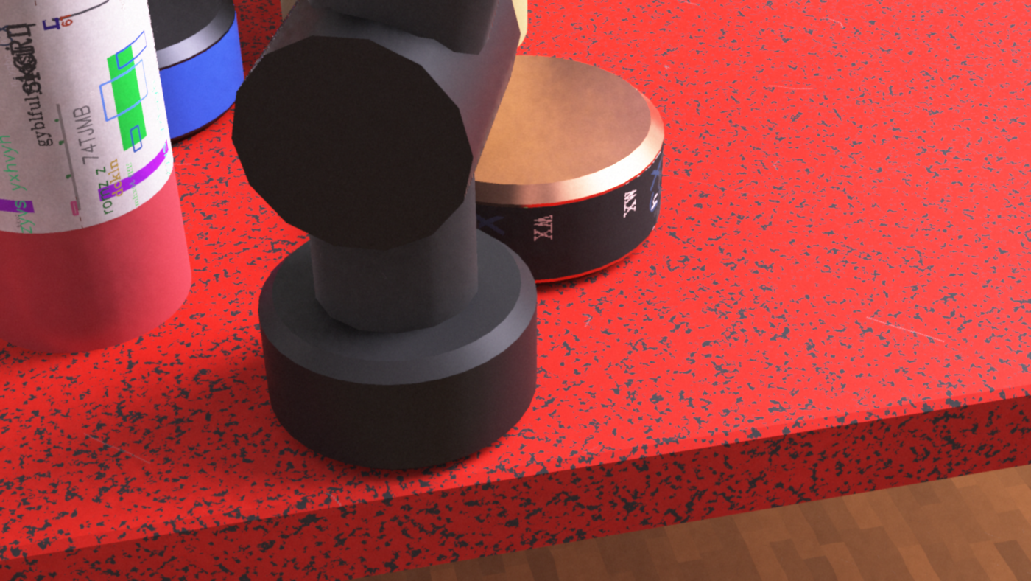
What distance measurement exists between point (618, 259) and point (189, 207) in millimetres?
138

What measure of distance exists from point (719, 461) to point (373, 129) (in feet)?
0.440

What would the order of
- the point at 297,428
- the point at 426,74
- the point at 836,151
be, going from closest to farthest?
the point at 426,74 < the point at 297,428 < the point at 836,151

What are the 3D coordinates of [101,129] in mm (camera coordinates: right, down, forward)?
(-106, -41, 397)

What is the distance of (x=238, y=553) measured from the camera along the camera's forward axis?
38.6cm

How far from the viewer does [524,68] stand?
1.601 ft

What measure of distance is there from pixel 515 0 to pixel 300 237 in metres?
0.140

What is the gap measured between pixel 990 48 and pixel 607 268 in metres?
0.201

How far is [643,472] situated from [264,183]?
4.92 inches

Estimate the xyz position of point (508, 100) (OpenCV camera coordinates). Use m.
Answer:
(-0.002, -0.057, 0.472)

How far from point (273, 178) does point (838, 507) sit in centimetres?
137.6

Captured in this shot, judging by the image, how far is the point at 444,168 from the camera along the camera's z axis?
33.8 centimetres

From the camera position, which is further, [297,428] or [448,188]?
[297,428]

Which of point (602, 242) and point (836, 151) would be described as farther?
point (836, 151)

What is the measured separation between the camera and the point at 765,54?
1.866 feet

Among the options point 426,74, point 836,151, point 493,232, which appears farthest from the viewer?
point 836,151

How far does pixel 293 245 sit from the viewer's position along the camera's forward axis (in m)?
0.472

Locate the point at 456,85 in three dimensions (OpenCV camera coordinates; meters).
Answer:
(-0.012, -0.044, 0.332)

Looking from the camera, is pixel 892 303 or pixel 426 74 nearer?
pixel 426 74

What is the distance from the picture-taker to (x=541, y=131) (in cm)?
45.7

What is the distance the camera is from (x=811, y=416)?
0.406 metres

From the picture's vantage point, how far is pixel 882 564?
5.165ft

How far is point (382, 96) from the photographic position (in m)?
0.330
